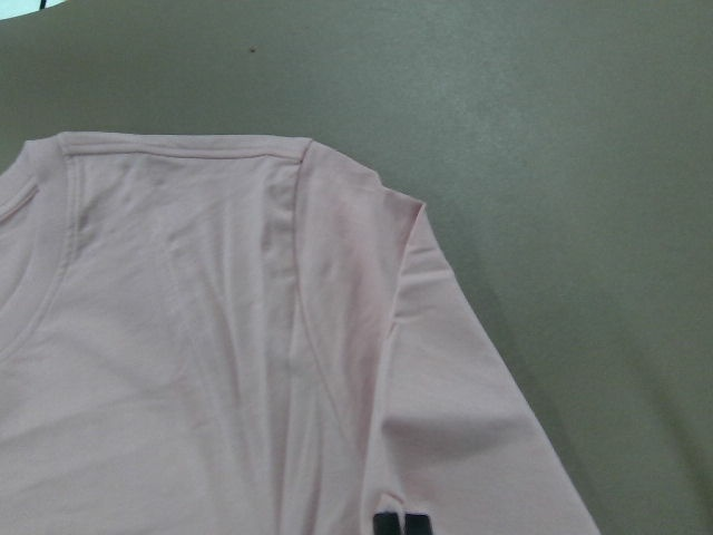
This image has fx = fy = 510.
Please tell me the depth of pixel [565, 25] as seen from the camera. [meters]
The depth is 0.239 meters.
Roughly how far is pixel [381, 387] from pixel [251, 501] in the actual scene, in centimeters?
Best guess: 7.2 centimeters.
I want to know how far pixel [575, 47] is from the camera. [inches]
Approximately 9.3 inches.
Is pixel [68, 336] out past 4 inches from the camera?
yes
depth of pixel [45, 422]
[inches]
Its depth is about 9.1 inches.
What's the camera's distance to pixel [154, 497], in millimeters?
Its depth is about 218 millimeters.
